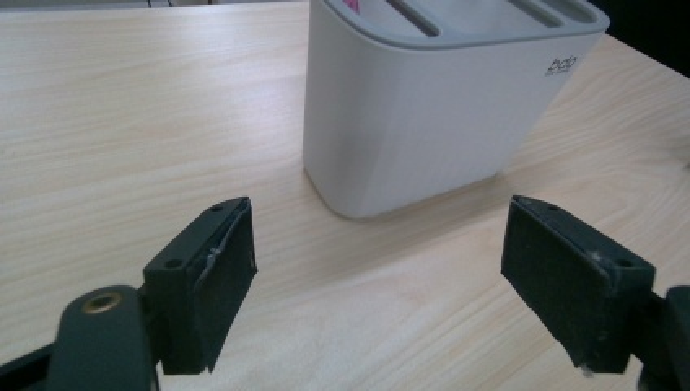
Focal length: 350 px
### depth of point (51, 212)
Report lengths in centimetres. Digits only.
18.3

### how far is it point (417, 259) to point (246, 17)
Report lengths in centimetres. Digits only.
30.5

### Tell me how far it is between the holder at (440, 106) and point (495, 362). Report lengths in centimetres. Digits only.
12.6

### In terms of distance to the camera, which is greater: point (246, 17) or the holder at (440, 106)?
point (246, 17)

